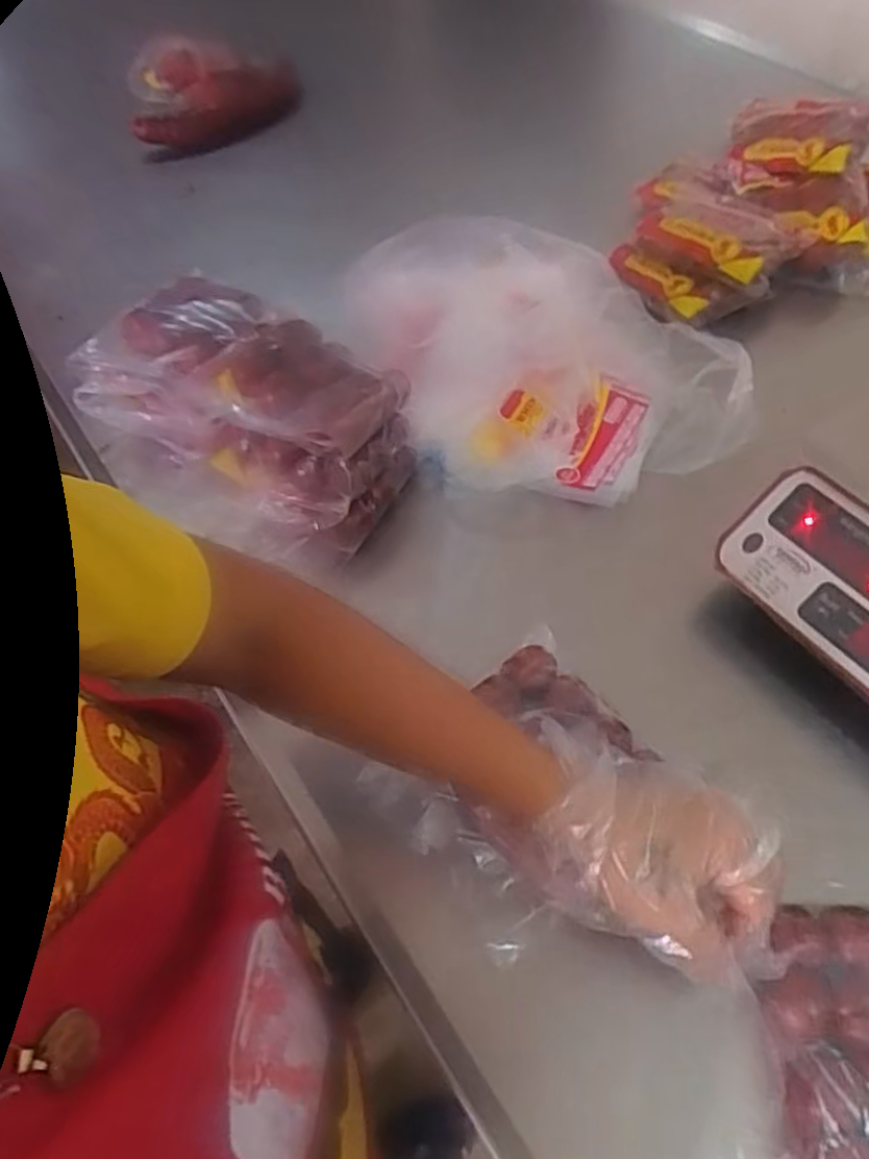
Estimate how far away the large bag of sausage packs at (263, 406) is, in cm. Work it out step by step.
Edges: (95, 334), (387, 516)
Actual size ~ 28.4 cm
Size in the image = sqrt((387 - 95)**2 + (516 - 334)**2) = 344 px
Focal length ~ 760 px
Distance from the camera = focal length * actual size / size in the image = 760 * 28.4 / 344 = 62.7 cm
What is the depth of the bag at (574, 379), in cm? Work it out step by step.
Edges: (371, 249), (709, 465)
Actual size ~ 35.7 cm
Size in the image = sqrt((709 - 371)**2 + (465 - 249)**2) = 401 px
Distance from the camera = focal length * actual size / size in the image = 760 * 35.7 / 401 = 67.7 cm
